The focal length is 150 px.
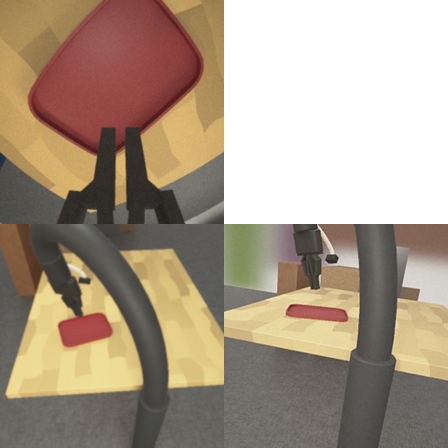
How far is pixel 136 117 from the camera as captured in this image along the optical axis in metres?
0.200

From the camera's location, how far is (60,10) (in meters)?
0.129

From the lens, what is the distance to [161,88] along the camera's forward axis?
0.597ft

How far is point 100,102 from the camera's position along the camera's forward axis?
0.605 ft

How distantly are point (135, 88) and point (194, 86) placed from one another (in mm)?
78

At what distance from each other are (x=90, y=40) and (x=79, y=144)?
0.135 m

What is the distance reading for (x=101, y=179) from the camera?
0.076 meters

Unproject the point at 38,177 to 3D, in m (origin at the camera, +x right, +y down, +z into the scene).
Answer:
(-0.146, 0.126, 0.254)

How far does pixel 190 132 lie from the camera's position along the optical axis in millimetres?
228

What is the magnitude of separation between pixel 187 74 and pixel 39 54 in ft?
0.598

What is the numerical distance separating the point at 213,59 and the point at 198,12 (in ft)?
0.227

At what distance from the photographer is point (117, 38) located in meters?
0.148

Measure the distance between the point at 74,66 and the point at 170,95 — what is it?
0.125 metres

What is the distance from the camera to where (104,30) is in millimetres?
142

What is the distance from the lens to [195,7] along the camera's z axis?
133mm

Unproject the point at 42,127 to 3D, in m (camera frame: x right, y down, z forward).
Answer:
(-0.099, 0.022, 0.199)

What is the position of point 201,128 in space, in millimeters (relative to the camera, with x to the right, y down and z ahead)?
(152, 29, 227)
